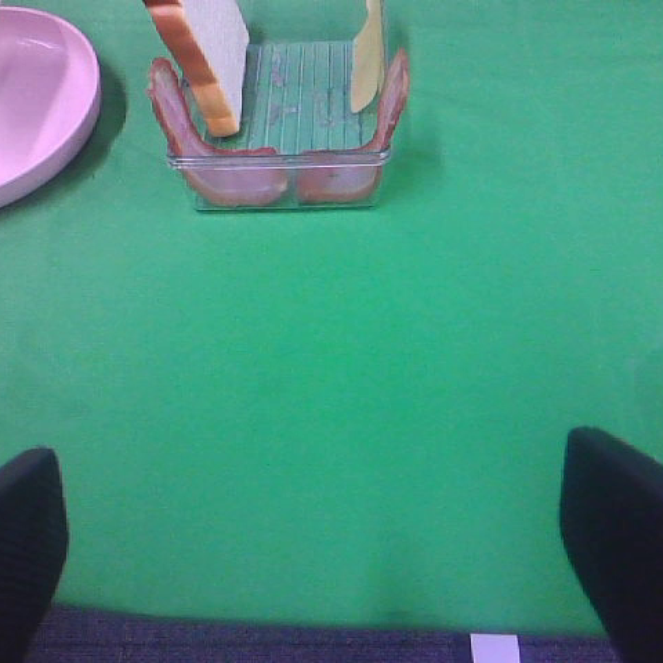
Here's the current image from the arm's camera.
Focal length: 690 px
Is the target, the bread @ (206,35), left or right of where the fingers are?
Left
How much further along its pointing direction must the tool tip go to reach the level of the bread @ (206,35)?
Approx. 14.3 inches
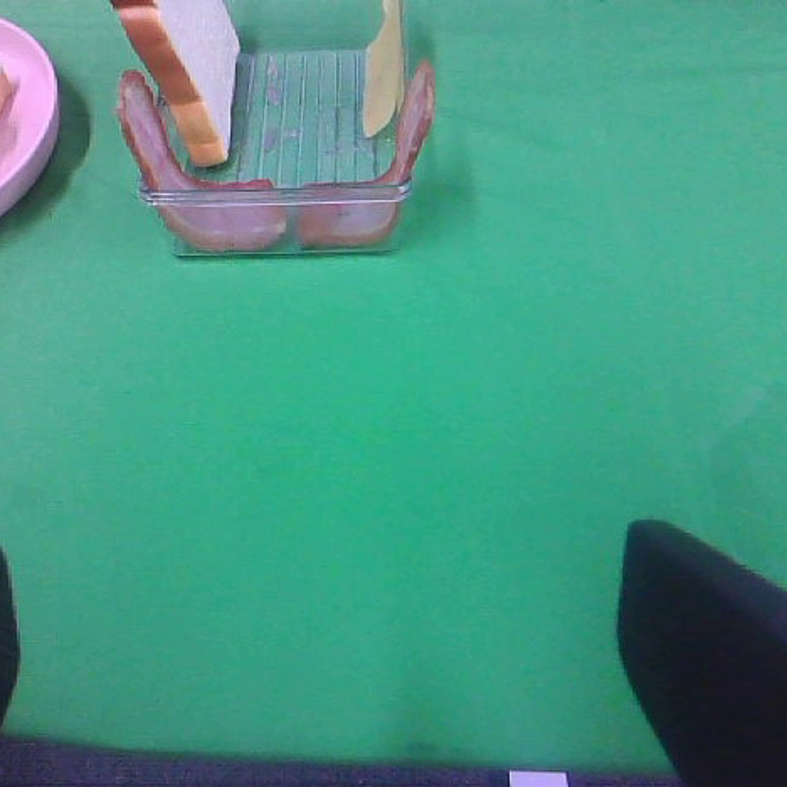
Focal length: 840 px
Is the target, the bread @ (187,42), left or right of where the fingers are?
Left
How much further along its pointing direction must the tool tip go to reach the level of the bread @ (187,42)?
Approx. 14.3 inches
